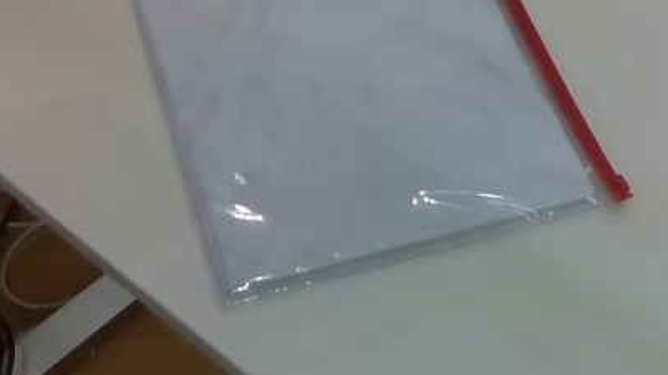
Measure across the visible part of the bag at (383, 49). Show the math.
Physical span: about 23.8 cm
Edges: (164, 108), (526, 11)
Span in pixels = sqrt((526 - 164)^2 + (108 - 11)^2) = 375 px
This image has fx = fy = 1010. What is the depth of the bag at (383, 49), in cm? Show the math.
Distance = focal length * physical span / span in pixels = 1010 * 23.8 / 375 = 64.1 cm
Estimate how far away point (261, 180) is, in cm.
57.9
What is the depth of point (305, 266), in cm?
55.1
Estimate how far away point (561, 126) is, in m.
0.61
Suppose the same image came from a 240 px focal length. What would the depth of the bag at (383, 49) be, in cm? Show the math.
Distance = focal length * physical span / span in pixels = 240 * 23.8 / 375 = 15.2 cm
